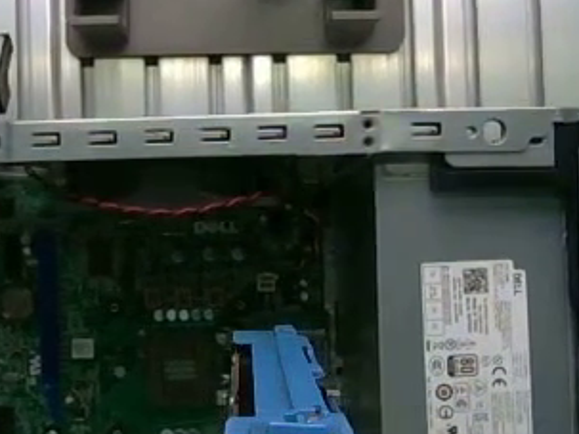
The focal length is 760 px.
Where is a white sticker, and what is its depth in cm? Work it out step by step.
Location: (476, 325)
Edge pixels: (425, 359), (530, 355)
Span in the image = sqrt((530 - 425)^2 + (359 - 355)^2) = 105 px
Actual span ≈ 4.3 cm
Depth = focal length * actual span / span in the image = 760 * 4.3 / 105 = 31.1 cm
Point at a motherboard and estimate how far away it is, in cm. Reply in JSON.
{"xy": [132, 325], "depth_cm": 44.8}
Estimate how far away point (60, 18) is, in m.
0.472
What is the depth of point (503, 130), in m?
0.295
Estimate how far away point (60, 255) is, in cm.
44.9
